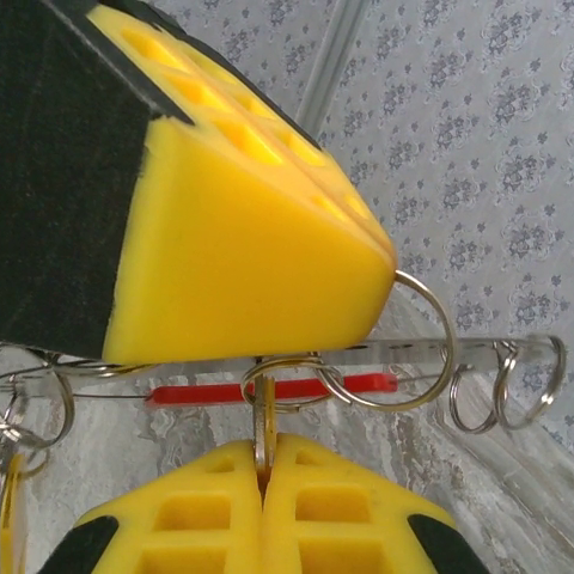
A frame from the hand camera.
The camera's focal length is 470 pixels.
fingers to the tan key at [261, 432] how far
1 centimeter.

